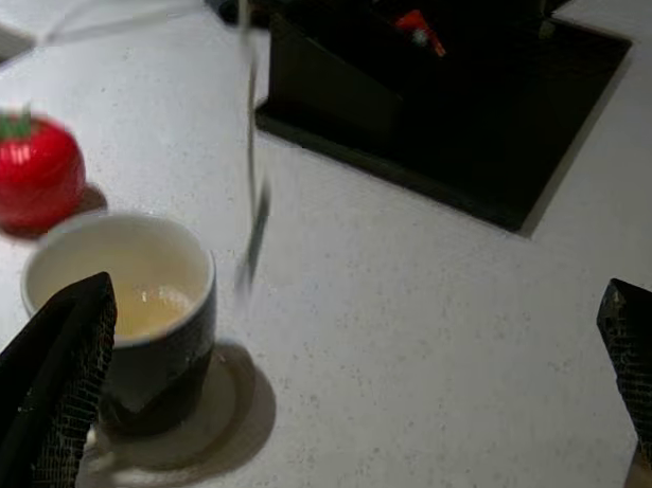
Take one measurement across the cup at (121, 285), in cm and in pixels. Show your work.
True span ≈ 11.4 cm
Endpoints: (78, 218), (196, 400)
Span in pixels = √((196 - 78)² + (400 - 218)²) = 217 px
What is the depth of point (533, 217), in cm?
52.7
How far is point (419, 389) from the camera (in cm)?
41.9
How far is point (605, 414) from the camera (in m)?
0.41
